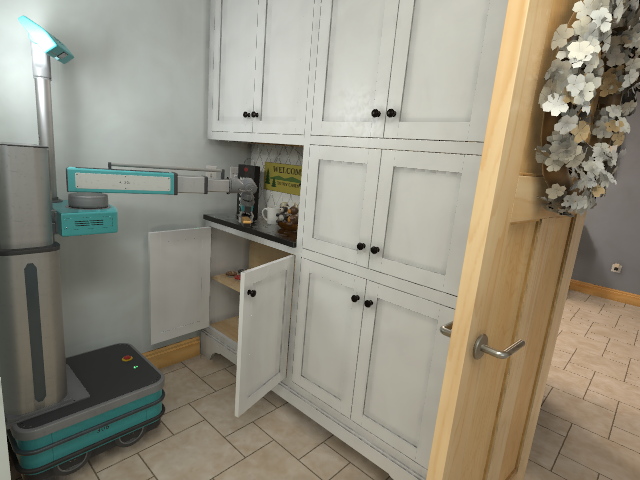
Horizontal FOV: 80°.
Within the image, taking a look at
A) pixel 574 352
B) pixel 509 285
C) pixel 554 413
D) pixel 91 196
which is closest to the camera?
pixel 509 285

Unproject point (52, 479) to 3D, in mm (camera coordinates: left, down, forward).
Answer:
(1048, 939, 1505)

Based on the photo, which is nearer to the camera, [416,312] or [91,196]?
[416,312]

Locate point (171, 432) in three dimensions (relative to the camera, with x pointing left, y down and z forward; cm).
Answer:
(69.8, 90.5, 180.5)

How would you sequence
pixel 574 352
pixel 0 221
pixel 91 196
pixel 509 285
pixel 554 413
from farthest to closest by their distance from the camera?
1. pixel 574 352
2. pixel 554 413
3. pixel 91 196
4. pixel 0 221
5. pixel 509 285

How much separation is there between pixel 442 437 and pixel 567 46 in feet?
2.913

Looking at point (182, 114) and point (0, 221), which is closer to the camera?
point (0, 221)

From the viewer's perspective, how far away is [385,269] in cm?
148.4

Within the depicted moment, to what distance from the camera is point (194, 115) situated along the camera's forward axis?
214.8 cm

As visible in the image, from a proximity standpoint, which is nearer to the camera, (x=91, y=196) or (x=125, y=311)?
(x=91, y=196)

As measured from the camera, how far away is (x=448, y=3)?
4.034 ft

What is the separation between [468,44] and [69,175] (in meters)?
1.508

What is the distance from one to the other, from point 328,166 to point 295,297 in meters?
0.647

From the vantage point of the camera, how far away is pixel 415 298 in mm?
1407

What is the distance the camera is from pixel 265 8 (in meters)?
1.793

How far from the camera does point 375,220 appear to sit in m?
1.493

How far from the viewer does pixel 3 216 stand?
4.260 feet

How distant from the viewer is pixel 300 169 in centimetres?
217.3

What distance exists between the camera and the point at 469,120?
1.221m

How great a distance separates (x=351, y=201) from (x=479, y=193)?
0.812m

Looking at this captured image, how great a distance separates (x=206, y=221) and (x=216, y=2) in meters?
1.194

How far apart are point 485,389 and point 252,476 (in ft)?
3.598

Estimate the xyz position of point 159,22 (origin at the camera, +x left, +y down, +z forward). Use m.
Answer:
(0.800, -1.085, 1.915)
